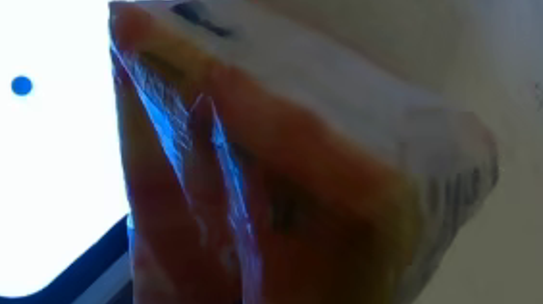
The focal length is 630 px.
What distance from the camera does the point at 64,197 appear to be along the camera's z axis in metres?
0.135

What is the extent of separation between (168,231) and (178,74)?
2.7 cm

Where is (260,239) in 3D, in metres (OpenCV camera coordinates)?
(-0.001, 0.010, 0.071)

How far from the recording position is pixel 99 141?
0.138 meters

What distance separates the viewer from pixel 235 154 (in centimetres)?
7.2

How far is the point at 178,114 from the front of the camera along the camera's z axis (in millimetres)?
80

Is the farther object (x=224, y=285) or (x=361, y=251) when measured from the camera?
(x=224, y=285)

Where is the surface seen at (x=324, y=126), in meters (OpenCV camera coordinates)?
(0.006, -0.003, 0.069)

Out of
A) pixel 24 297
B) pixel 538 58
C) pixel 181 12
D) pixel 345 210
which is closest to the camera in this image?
pixel 345 210

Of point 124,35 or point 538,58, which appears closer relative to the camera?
point 124,35

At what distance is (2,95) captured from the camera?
12.6 cm

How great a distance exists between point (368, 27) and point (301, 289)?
0.134m

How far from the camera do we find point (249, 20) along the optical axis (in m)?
0.087

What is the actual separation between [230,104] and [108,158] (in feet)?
0.241

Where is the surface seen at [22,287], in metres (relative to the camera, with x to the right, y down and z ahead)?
(-0.052, 0.028, 0.132)

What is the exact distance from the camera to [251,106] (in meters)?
0.072

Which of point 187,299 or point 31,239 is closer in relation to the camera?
point 187,299

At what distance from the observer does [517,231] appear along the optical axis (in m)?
0.216

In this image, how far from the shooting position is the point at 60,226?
5.34 inches

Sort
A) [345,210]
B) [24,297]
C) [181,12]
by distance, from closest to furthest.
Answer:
[345,210] → [181,12] → [24,297]

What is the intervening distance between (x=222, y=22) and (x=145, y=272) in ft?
0.138
